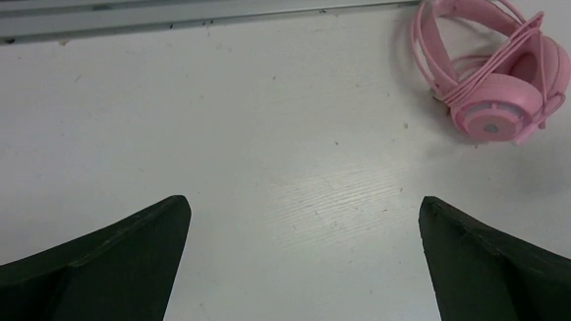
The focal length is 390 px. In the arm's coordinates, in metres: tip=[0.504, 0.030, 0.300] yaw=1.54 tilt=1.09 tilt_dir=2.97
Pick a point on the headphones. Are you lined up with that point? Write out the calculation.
Headphones: pixel (501, 96)
Spot straight below the gripper: (244, 225)
Offset right in the picture ≈ 0.274 m
Offset up in the picture ≈ 0.139 m
Picture right, in the arm's axes = (cos(yaw), sin(yaw)) = (cos(1.54), sin(1.54)) = (0.031, 1.000)
Picture up, in the arm's axes = (-sin(yaw), cos(yaw)) = (-1.000, 0.031)
Move = offset right * picture right + offset up * picture up = 0.274 * (0.031, 1.000) + 0.139 * (-1.000, 0.031) = (-0.131, 0.278) m
Target = tip + move = (0.504, 0.030) + (-0.131, 0.278) = (0.373, 0.308) m
Distance to move = sqrt((-0.131)^2 + 0.278^2) = 0.307 m
Lined up (within 0.02 m)? 0.307 >= 0.02, so no
